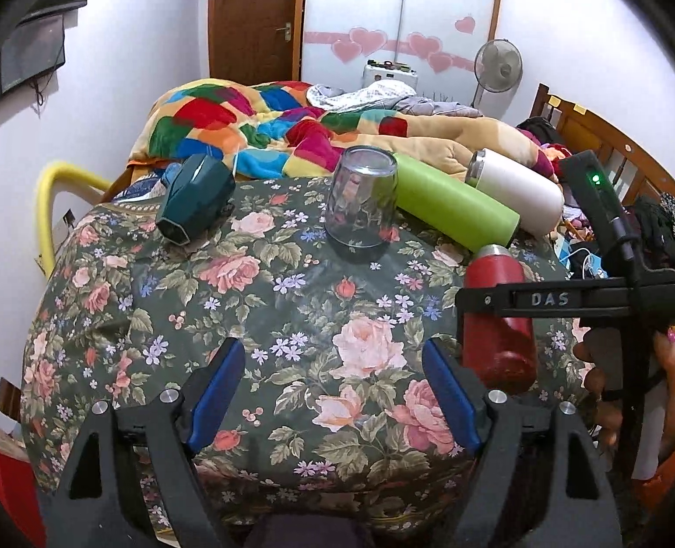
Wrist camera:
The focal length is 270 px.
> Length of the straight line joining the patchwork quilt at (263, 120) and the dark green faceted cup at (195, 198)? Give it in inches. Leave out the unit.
26.3
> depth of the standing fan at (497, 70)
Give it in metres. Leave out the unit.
1.127
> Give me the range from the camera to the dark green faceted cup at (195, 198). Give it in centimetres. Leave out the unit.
23.8
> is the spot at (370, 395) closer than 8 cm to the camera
nope
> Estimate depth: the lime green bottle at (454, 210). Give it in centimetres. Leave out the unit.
25.5
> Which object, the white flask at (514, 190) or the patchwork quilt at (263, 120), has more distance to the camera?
patchwork quilt
